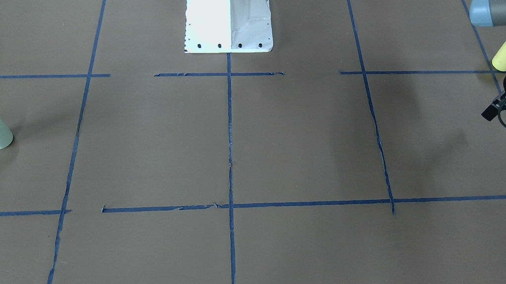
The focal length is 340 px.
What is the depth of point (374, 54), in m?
1.056
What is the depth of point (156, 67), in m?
0.994
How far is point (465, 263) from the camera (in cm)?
80.4
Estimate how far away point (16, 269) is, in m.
0.753
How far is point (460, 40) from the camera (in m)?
1.086
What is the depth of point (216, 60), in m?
1.013
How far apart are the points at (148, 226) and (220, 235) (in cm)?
17.0
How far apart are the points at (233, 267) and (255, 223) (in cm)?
11.2
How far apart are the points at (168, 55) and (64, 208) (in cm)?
51.1
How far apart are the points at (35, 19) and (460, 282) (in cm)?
136.8
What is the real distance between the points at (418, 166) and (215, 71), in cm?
61.5
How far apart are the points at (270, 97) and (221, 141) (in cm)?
19.4
